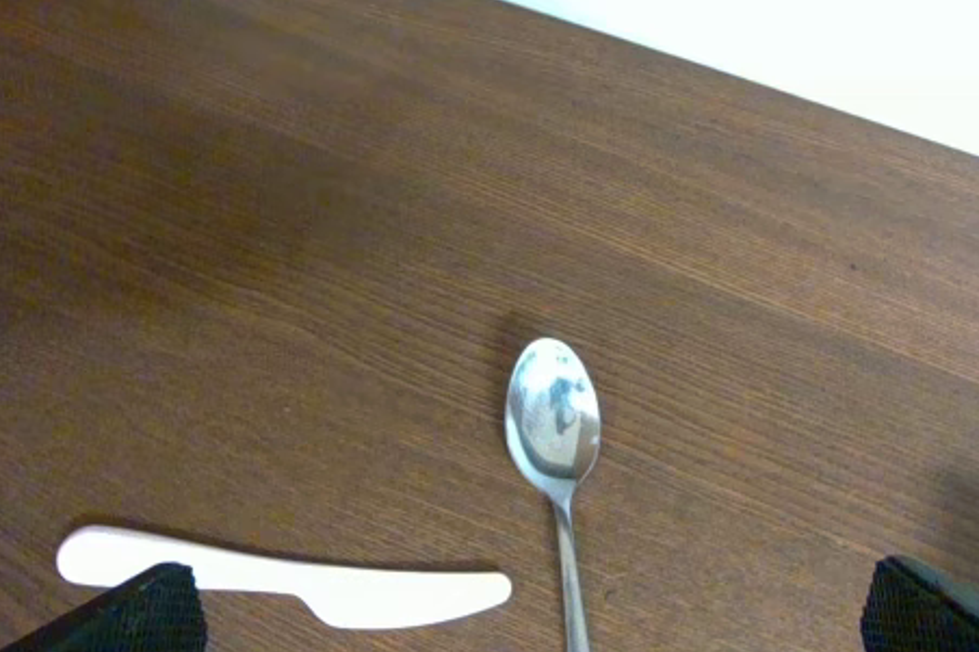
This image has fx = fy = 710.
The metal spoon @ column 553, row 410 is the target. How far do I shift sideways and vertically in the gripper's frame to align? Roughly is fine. 6 mm right / 80 mm down.
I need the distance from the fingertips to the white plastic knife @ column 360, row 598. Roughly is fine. Approx. 202 mm.
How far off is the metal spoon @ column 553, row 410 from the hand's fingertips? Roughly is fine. Approx. 201 mm.
